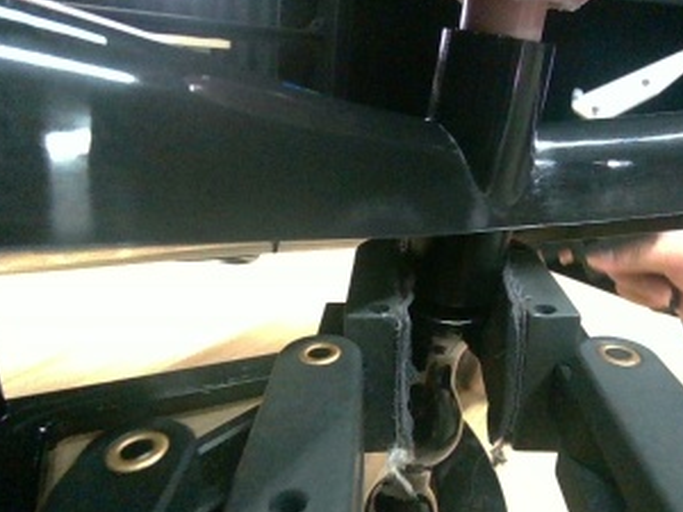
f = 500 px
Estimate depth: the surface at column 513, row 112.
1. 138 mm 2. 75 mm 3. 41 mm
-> 2
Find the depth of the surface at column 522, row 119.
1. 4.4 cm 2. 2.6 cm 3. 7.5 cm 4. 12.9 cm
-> 3
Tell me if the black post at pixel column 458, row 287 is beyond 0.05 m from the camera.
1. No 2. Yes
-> 2
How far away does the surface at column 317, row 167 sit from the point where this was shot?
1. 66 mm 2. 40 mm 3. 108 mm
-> 1
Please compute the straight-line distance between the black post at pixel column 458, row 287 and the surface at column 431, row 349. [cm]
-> 1.4 cm.
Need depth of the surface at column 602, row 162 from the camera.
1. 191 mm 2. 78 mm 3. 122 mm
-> 2
